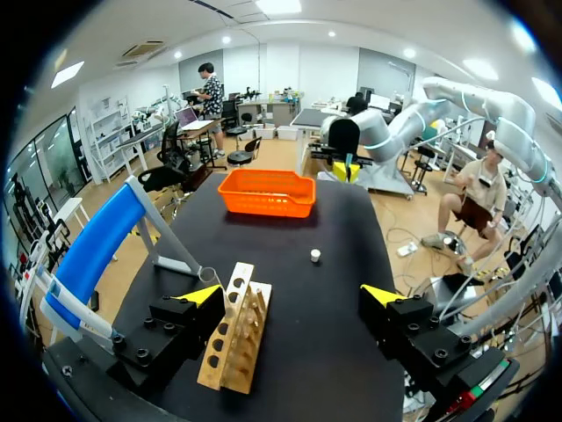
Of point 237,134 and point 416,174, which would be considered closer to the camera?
point 237,134

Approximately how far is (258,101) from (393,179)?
327.7cm

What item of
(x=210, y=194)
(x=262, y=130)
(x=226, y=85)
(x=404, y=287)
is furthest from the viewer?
(x=226, y=85)

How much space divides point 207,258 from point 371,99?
521.9cm

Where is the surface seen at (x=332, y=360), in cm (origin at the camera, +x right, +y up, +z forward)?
(8.0, -26.8, 27.5)

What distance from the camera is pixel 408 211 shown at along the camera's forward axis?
74.49 inches

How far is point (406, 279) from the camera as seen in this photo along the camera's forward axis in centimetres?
123.5

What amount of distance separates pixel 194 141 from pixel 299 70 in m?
3.28

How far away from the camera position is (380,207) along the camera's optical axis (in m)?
1.92

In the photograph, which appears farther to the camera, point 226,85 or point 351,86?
point 226,85

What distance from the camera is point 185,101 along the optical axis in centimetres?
230.1

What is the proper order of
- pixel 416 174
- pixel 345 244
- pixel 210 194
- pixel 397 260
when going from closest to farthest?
pixel 345 244, pixel 210 194, pixel 397 260, pixel 416 174

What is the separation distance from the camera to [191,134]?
158.6 centimetres

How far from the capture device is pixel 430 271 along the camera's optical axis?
127.3 cm

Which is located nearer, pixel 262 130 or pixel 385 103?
pixel 262 130

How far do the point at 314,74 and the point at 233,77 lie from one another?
230.8 centimetres

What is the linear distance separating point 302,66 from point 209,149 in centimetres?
353.1

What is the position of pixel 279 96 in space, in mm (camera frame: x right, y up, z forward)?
(-228, 2605, 3291)

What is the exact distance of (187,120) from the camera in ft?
5.81

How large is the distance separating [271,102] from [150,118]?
241.8 cm

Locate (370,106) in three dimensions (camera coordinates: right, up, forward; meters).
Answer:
(2.100, 2.996, 3.937)

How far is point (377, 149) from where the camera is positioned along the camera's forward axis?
477 mm

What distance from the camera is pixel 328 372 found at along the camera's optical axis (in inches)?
10.13
